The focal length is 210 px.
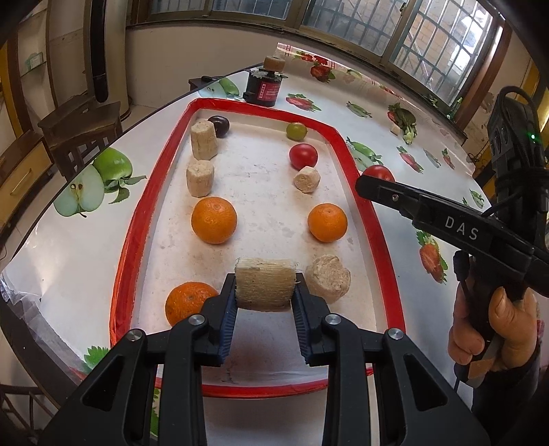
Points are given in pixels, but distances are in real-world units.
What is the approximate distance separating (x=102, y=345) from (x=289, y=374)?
0.135m

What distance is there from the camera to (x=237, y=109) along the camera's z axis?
25.3 centimetres

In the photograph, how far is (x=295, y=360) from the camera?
0.128 meters

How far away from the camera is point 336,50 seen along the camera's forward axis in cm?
89.4

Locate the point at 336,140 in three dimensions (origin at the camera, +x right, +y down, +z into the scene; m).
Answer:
(0.104, -0.121, 0.271)

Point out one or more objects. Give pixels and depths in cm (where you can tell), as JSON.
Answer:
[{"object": "red-rimmed white tray", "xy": [371, 219], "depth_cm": 19.5}, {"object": "red tomato", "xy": [303, 156], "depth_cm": 22.1}, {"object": "green grape", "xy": [296, 131], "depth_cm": 26.2}, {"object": "dark plum", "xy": [219, 125]}]

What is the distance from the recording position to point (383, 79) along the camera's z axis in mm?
922

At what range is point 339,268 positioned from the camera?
146 millimetres

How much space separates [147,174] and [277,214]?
138mm

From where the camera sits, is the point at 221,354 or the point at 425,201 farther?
the point at 425,201

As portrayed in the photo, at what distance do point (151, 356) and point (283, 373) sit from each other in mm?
97

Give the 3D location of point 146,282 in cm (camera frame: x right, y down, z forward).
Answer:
(-8.5, 4.2, 13.3)

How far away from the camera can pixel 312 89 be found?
0.457 metres

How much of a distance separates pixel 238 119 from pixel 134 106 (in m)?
2.070

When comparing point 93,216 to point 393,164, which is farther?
point 393,164

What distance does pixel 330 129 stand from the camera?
274 millimetres

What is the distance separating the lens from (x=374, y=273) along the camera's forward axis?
17.7 centimetres

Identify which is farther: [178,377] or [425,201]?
[425,201]
